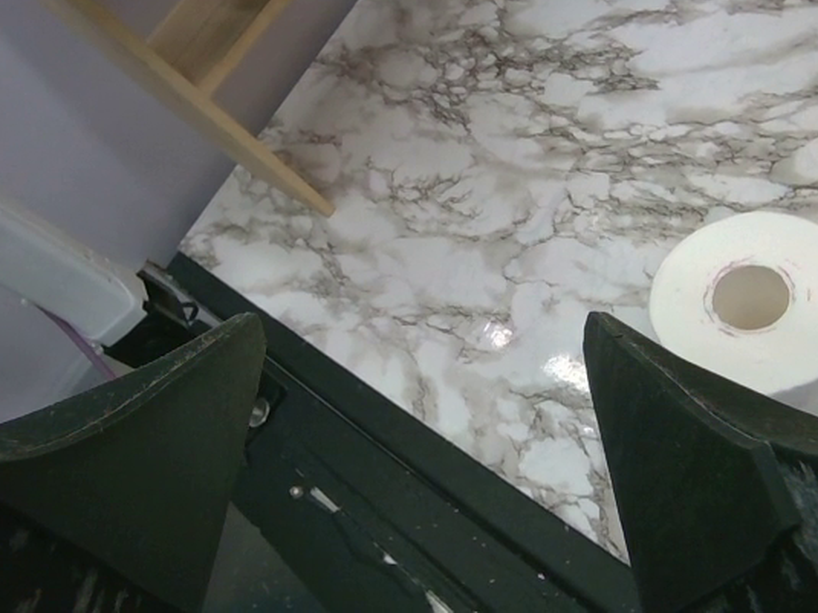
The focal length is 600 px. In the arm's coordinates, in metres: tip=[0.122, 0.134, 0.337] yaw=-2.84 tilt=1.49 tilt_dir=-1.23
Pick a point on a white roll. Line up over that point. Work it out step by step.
White roll: at (765, 300)
Going straight down, the gripper lands at: (679, 531)
Error right in the image ≈ 0.088 m
Error up in the image ≈ 0.094 m
Image right, in the arm's axes = (cos(yaw), sin(yaw)) = (cos(-2.84), sin(-2.84)) = (-0.955, -0.297)
Image up, in the arm's axes = (-sin(yaw), cos(yaw)) = (0.297, -0.955)
Move = error right × image right + error up × image up = 0.088 × (-0.955, -0.297) + 0.094 × (0.297, -0.955) = (-0.056, -0.116) m
New position = tip + move = (0.122, 0.134) + (-0.056, -0.116) = (0.066, 0.018) m
Distance to move = √((-0.056)² + (-0.116)²) = 0.129 m
Lined up to begin with (within 0.02 m)? 0.129 ≥ 0.02, so no
